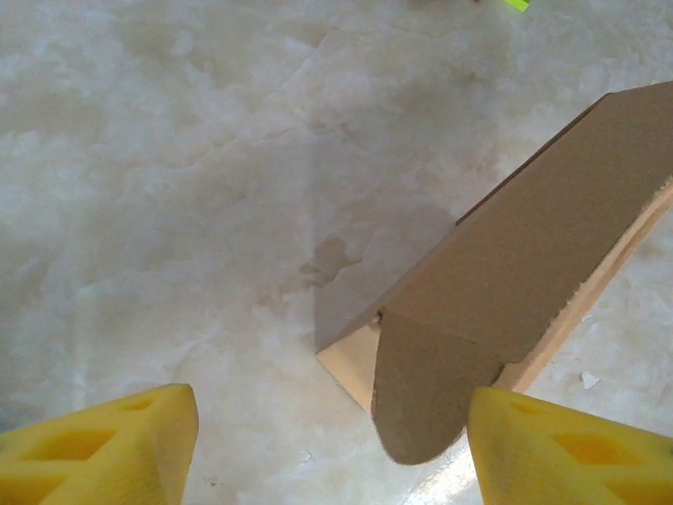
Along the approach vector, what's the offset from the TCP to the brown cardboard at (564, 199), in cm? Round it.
8 cm
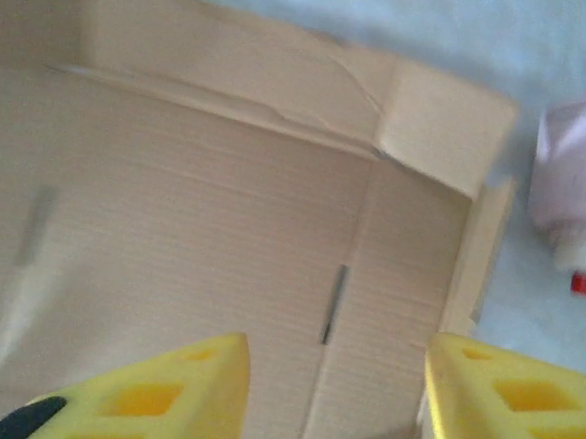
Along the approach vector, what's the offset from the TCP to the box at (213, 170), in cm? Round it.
15 cm
